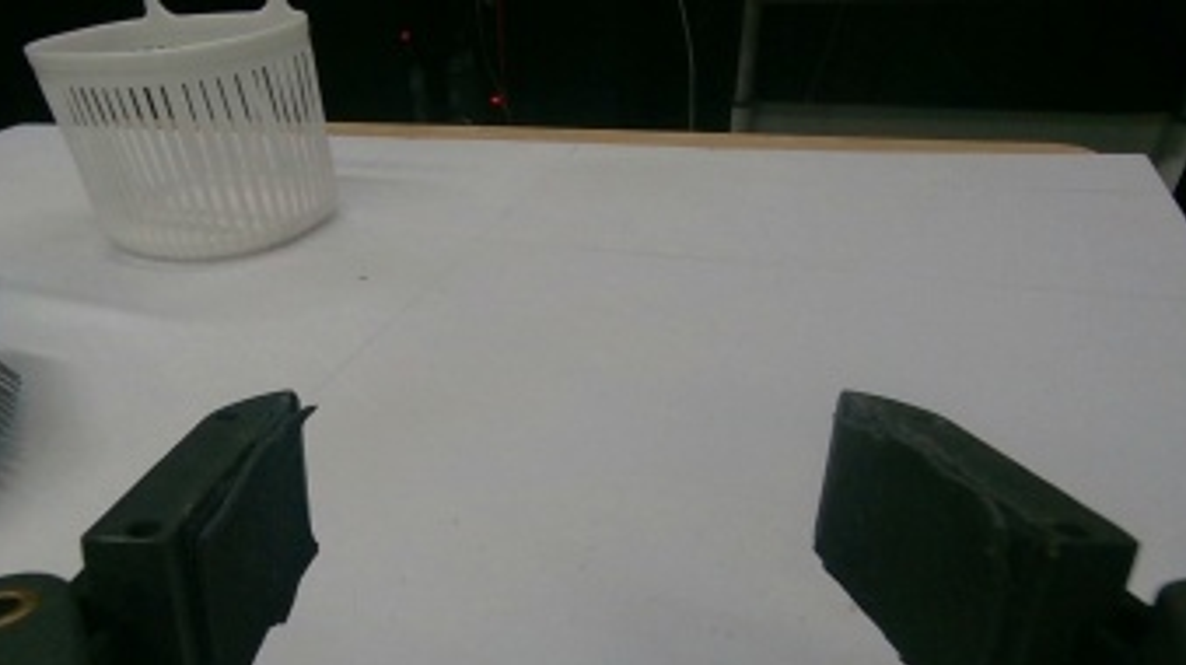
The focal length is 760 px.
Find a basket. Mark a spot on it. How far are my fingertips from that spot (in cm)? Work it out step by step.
Where the fingertips would meet: at (562, 464), depth ≈ 11.2 cm
Basket: at (180, 96), depth ≈ 31.3 cm
Ahead = object depth - fingertip depth = 31.3 - 11.2 = 20.1 cm
Right of the fingertips ≈ -14.2 cm
Down from the fingertips ≈ -14.0 cm
Total distance = √(ahead² + right² + down²) = √(20.1² + (-14.2)² + (-14.0)²) = 28.3 cm
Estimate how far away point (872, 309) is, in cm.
27.2
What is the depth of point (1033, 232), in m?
0.31
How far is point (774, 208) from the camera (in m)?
0.35
